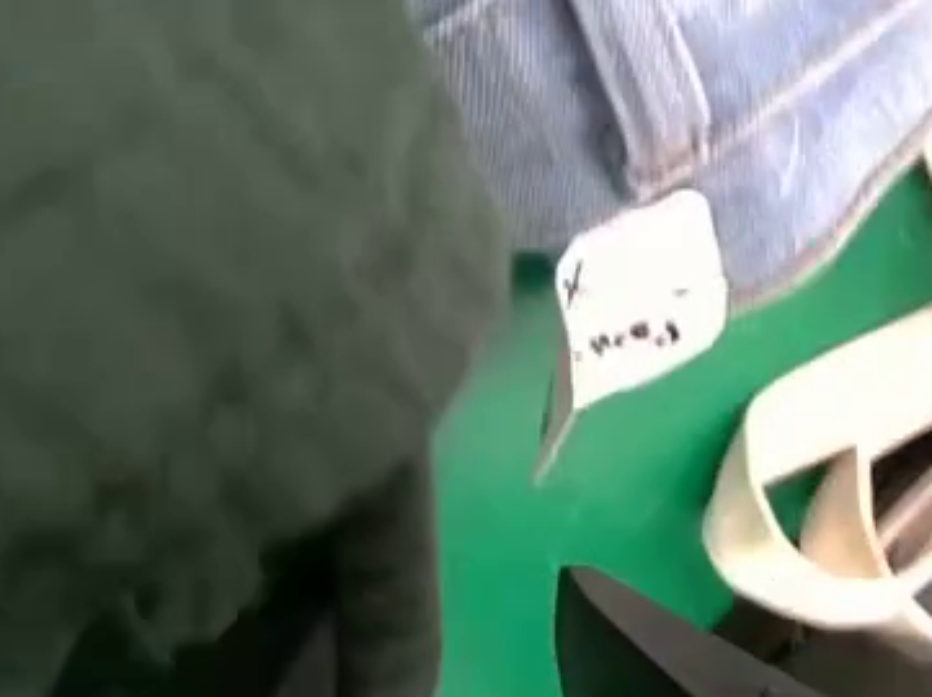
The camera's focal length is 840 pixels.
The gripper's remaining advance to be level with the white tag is 0.053 m.
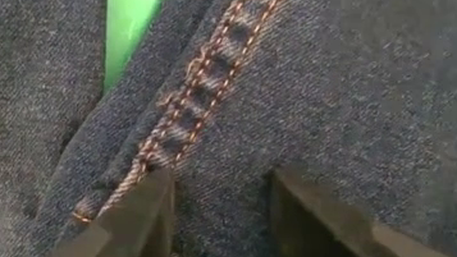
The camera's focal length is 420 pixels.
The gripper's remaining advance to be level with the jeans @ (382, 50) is 0.032 m.
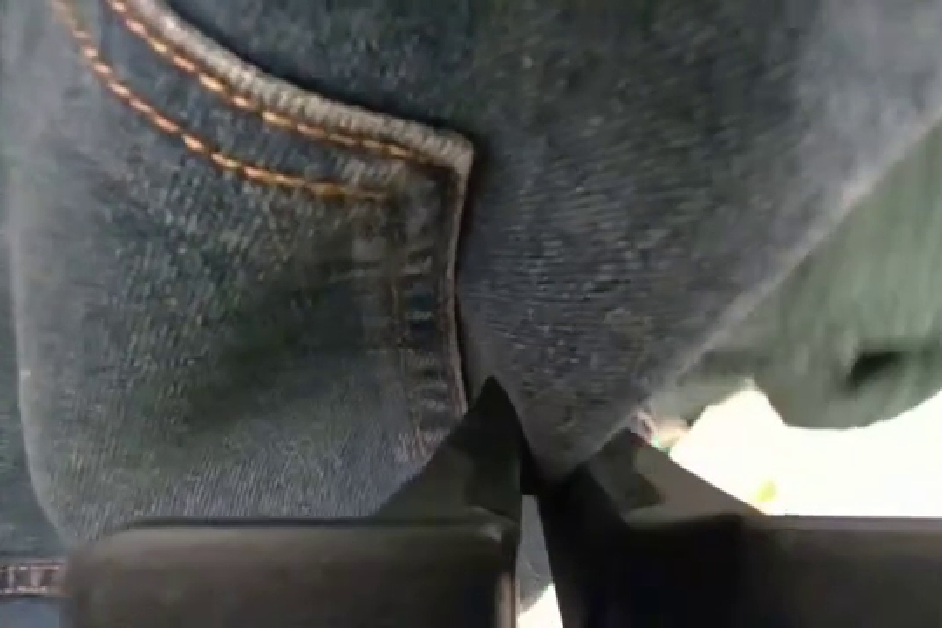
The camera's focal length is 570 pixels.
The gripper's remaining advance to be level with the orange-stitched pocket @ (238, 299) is 0.009 m.
